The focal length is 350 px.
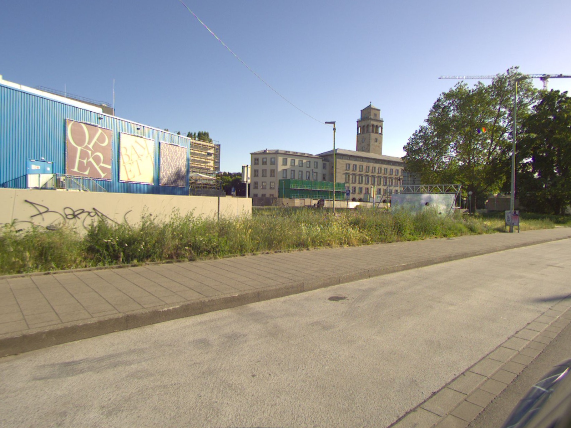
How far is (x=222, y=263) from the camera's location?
710 centimetres

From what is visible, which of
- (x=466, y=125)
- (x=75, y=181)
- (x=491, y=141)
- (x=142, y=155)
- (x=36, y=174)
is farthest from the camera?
(x=491, y=141)

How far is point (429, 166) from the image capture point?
6019 centimetres

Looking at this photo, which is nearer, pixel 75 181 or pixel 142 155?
pixel 75 181

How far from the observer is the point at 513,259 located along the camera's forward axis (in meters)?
10.9

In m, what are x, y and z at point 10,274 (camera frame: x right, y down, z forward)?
(-4.39, 0.93, 5.37)

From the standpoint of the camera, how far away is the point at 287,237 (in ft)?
31.5

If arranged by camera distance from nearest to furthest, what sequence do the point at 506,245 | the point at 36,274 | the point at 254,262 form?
the point at 36,274
the point at 254,262
the point at 506,245

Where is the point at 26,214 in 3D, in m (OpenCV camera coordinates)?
(-5.37, 0.01, 6.96)

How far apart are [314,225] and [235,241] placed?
3711mm

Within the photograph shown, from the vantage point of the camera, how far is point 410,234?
14089 mm

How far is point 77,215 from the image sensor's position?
7.64 m

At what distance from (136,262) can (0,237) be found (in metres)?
2.46

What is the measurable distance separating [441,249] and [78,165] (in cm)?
2749

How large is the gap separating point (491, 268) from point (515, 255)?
10.9ft

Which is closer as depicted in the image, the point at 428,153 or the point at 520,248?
the point at 520,248

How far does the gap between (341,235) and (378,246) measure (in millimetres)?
1147

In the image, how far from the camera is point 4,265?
18.2 ft

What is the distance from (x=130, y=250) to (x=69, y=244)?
151 cm

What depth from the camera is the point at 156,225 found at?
8943mm

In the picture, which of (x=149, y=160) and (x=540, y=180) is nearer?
(x=149, y=160)

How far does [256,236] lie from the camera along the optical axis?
30.1ft

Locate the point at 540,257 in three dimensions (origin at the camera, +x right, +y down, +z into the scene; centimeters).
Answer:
(792, 130, 1168)
